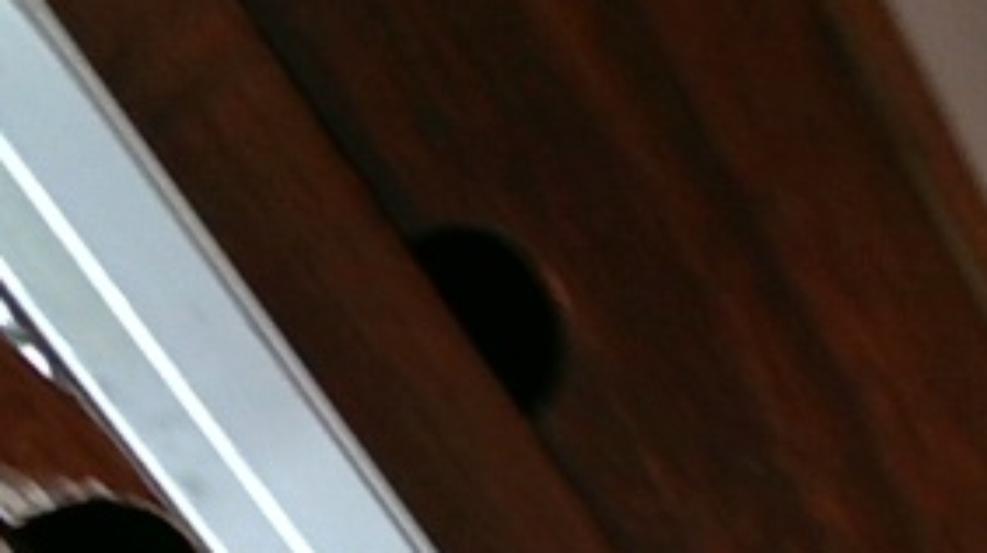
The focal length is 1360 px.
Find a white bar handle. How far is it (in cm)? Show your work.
Pixel: (197, 400)
Opposite edges: (137, 453), (282, 338)
Size in the image = √((282 - 137)² + (453 - 338)²) = 185 px
True size ≈ 3.0 cm
Depth = focal length × true size / size in the image = 1360 × 3.0 / 185 = 22.1 cm
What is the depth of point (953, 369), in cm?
31.7
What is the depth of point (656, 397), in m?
0.281
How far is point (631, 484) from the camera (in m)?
0.279
